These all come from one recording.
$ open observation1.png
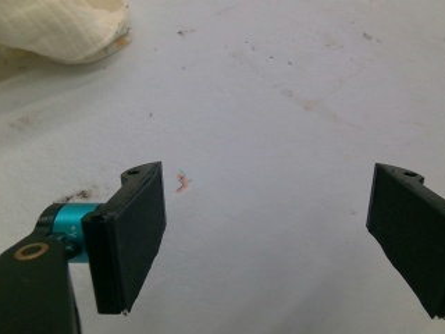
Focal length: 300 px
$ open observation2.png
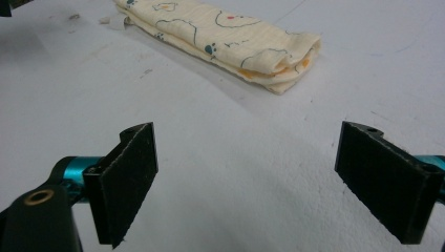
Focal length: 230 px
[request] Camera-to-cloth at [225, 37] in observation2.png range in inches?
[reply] 8.4 inches
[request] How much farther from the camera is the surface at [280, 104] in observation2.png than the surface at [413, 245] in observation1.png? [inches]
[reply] 4.2 inches
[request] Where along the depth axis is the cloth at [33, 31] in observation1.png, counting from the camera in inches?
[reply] 7.0 inches
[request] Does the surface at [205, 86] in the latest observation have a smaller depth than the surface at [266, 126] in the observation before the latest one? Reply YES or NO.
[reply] NO
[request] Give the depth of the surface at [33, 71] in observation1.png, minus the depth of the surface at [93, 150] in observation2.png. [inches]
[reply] 1.2 inches
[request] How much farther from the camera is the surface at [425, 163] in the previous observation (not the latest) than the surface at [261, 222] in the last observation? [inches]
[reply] 1.4 inches
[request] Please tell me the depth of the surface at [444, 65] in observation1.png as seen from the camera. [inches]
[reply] 8.4 inches
